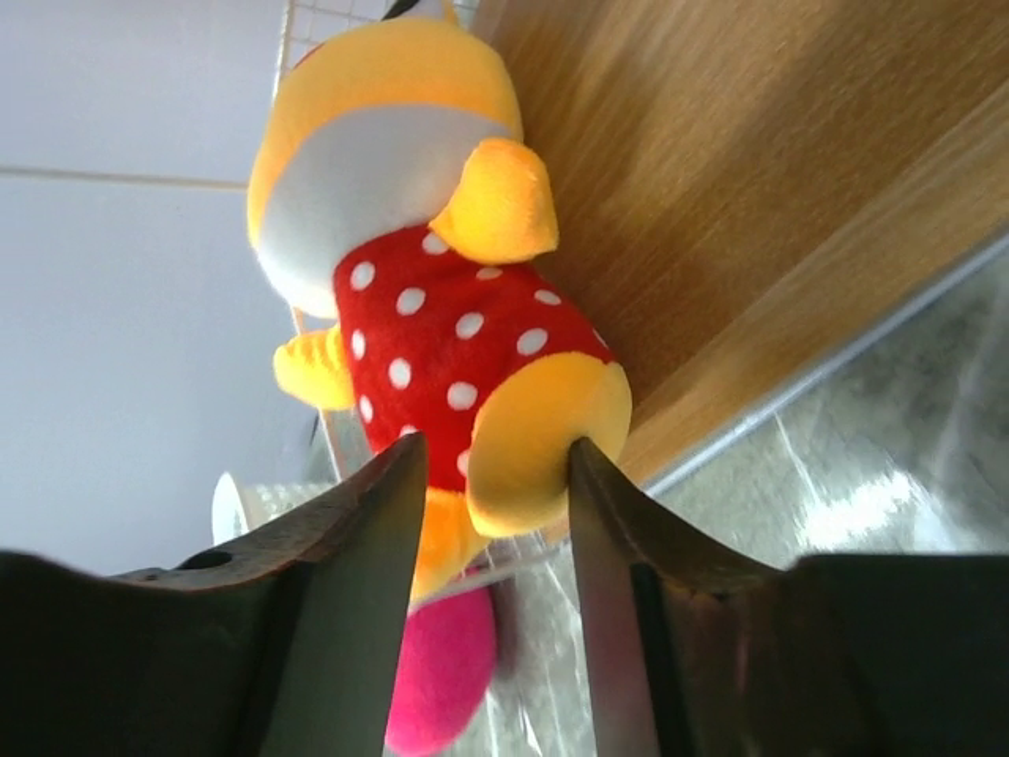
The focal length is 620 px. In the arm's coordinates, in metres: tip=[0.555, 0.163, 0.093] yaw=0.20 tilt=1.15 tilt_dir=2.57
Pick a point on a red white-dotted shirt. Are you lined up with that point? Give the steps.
Red white-dotted shirt: at (439, 327)
Going straight down, the gripper lands at: (494, 452)
Error right in the image ≈ -0.024 m
Error up in the image ≈ 0.028 m
Image right, in the arm's axes = (cos(yaw), sin(yaw)) = (cos(0.20), sin(0.20)) = (0.980, 0.199)
Image up, in the arm's axes = (-sin(yaw), cos(yaw)) = (-0.199, 0.980)
Move = error right × image right + error up × image up = -0.024 × (0.980, 0.199) + 0.028 × (-0.199, 0.980) = (-0.029, 0.023) m
New position = tip + move = (0.555, 0.163) + (-0.029, 0.023) = (0.526, 0.186) m
Length of the move = √((-0.029)² + 0.023²) = 0.037 m
Lined up (within 0.02 m)? 0.037 ≥ 0.02, so no
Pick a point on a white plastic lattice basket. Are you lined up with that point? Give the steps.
White plastic lattice basket: at (312, 22)
Going straight down, the gripper lands at: (494, 452)
Error right in the image ≈ -0.154 m
Error up in the image ≈ 0.142 m
Image right, in the arm's axes = (cos(yaw), sin(yaw)) = (cos(0.20), sin(0.20)) = (0.980, 0.199)
Image up, in the arm's axes = (-sin(yaw), cos(yaw)) = (-0.199, 0.980)
Move = error right × image right + error up × image up = -0.154 × (0.980, 0.199) + 0.142 × (-0.199, 0.980) = (-0.179, 0.109) m
New position = tip + move = (0.555, 0.163) + (-0.179, 0.109) = (0.376, 0.272) m
Length of the move = √((-0.179)² + 0.109²) = 0.210 m
Lined up (within 0.02 m)? 0.210 ≥ 0.02, so no
